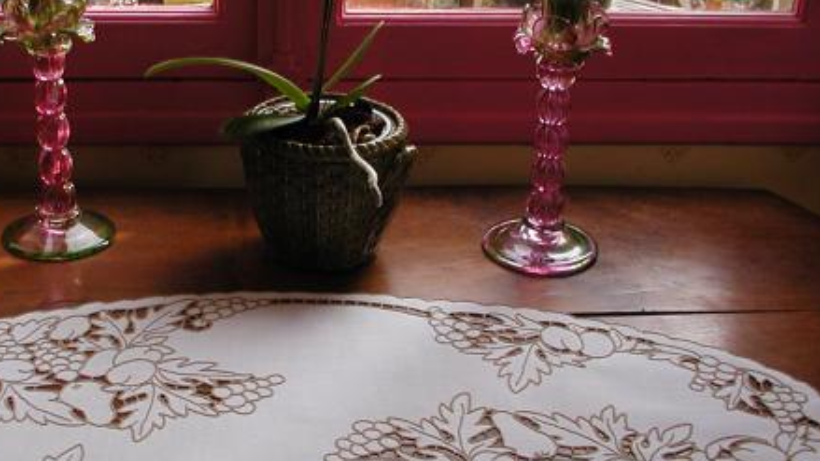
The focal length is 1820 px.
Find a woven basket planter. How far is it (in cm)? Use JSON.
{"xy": [325, 193], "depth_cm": 157.4}
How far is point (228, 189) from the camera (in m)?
1.853
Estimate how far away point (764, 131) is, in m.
1.865
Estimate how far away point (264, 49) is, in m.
1.816
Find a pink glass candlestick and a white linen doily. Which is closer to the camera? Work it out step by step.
Pink glass candlestick: at (550, 146), depth ≈ 165.8 cm
White linen doily: at (296, 443), depth ≈ 138.5 cm
Depths: 138.5 < 165.8
Closer: white linen doily
